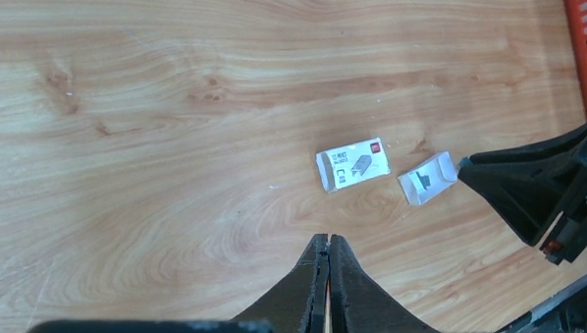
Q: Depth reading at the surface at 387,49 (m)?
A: around 0.380 meters
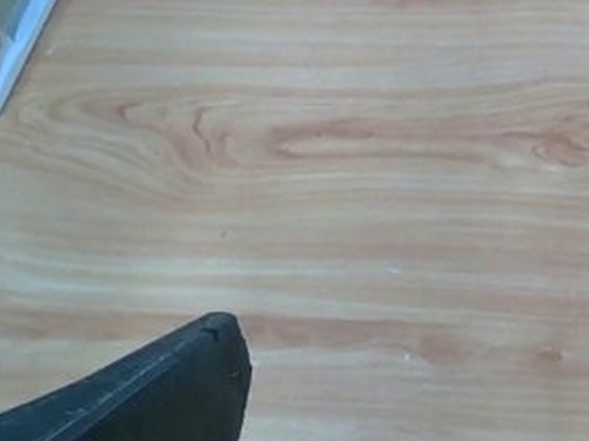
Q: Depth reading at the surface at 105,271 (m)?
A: around 0.451 meters
